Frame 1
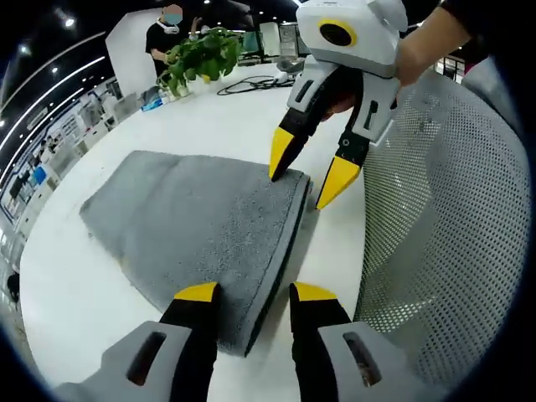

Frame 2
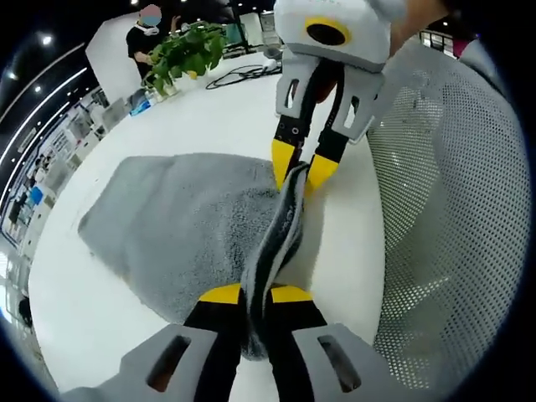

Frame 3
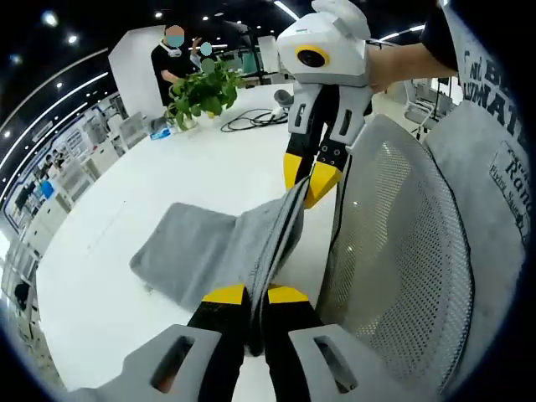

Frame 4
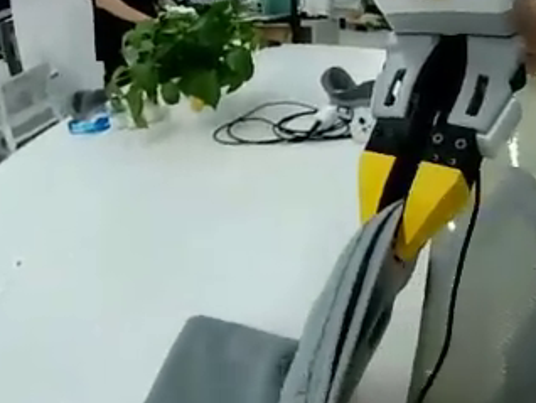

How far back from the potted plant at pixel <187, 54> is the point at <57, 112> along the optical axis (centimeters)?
178.4 centimeters
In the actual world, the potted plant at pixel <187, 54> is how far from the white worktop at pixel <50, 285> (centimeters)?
52.6 centimeters
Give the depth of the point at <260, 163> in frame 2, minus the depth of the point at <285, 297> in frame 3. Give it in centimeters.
9.5 centimeters
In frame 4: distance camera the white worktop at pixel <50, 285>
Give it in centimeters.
44.5 centimeters
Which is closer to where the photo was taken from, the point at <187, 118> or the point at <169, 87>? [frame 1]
The point at <187, 118>
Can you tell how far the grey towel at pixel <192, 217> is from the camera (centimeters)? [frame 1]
16.4 centimeters
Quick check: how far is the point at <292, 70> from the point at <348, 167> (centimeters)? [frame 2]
12.0 centimeters
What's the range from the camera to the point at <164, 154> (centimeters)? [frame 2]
28.0 centimeters
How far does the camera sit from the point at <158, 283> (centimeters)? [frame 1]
12.3 centimeters
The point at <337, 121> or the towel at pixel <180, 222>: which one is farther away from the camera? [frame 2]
The towel at pixel <180, 222>
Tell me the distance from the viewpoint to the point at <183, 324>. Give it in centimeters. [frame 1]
6.0 centimeters
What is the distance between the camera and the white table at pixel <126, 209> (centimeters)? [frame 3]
42.6 centimeters
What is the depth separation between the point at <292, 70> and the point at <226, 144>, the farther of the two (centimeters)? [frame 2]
13.5 centimeters
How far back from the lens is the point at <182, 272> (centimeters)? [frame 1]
12.8 centimeters
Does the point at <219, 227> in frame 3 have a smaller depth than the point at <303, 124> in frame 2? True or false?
False
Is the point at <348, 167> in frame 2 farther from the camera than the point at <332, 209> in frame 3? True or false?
False
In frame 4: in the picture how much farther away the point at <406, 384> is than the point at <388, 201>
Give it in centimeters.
11.3 centimeters
